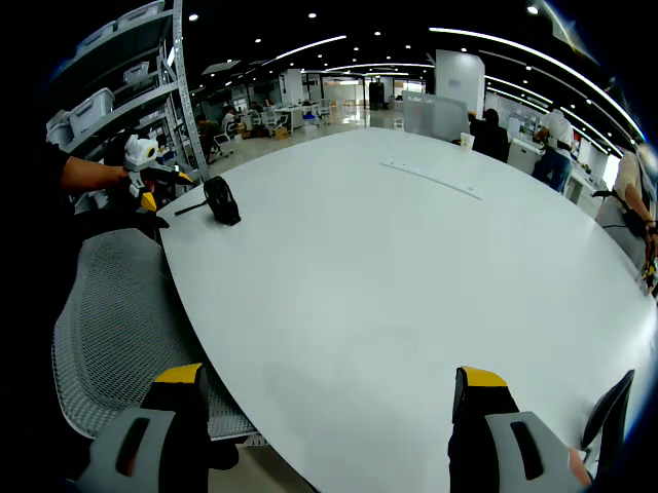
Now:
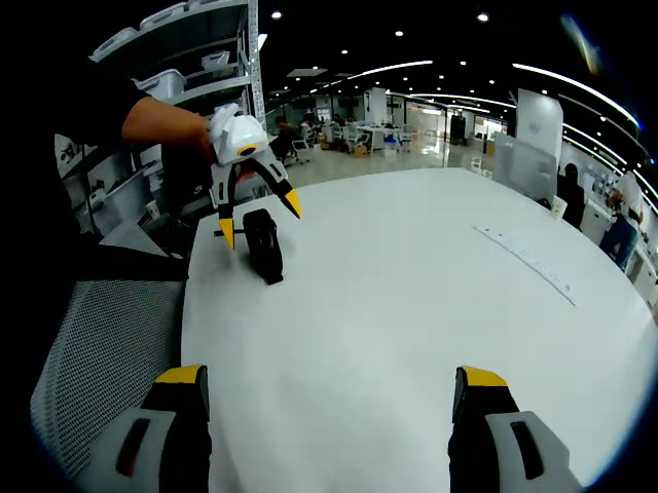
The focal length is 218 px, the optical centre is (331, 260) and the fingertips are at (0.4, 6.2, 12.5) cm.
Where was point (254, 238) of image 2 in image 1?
[216, 197]
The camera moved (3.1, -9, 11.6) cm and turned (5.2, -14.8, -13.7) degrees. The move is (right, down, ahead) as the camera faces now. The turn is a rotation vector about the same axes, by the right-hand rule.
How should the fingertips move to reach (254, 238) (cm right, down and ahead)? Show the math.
In image 1: (216, 197)
Lens distortion: too large to triangulate
Depth by eye ≈ 31.9 cm
Right of the camera ≈ -11.9 cm
Down from the camera ≈ -3.4 cm
From the fingertips = (right, down, depth) − fingertips = (-11.9, -3.4, 31.9) − (0.4, 6.2, 12.5) = (-12.3, -9.6, 19.4) cm
Would closing now pinch that exact spot? no
